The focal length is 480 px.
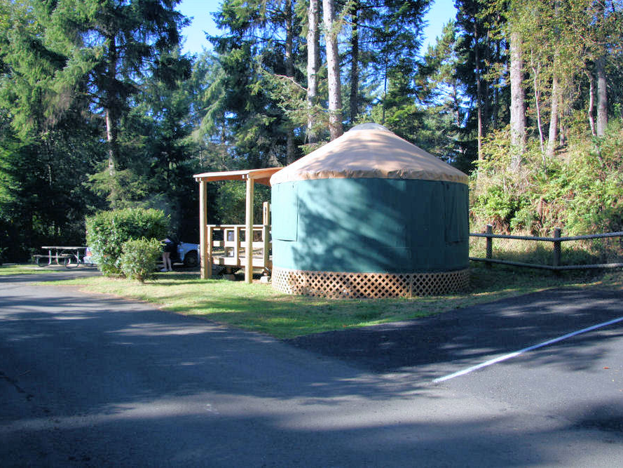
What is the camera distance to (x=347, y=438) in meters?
3.32

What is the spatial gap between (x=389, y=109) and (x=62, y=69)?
615 inches

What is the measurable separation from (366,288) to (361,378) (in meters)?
4.79

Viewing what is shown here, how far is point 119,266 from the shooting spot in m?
12.7

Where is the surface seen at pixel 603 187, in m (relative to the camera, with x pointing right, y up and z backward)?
(7.02, 1.11, -11.47)

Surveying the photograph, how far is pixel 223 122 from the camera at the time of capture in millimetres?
28137

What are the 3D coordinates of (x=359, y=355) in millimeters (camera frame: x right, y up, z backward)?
(558, -1418, -5599)

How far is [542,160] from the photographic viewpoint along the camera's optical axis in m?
13.9

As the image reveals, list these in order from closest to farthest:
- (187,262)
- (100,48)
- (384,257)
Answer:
(384,257), (187,262), (100,48)

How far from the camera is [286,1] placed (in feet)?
73.7

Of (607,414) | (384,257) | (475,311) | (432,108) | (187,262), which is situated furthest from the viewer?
(432,108)

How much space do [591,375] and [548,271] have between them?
7519 mm

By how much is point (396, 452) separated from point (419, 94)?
23.9 m

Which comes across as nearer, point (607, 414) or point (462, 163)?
point (607, 414)

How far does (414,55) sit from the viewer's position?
23068 millimetres

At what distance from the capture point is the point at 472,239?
47.1 feet

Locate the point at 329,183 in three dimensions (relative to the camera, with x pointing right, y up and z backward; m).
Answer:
(0.36, 1.03, -9.78)

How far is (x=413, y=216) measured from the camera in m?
9.61

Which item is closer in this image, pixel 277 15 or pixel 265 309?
pixel 265 309

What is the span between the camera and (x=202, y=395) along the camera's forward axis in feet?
13.9

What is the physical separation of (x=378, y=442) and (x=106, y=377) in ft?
9.50

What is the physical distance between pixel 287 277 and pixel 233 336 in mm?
3818

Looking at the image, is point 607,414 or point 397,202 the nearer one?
point 607,414
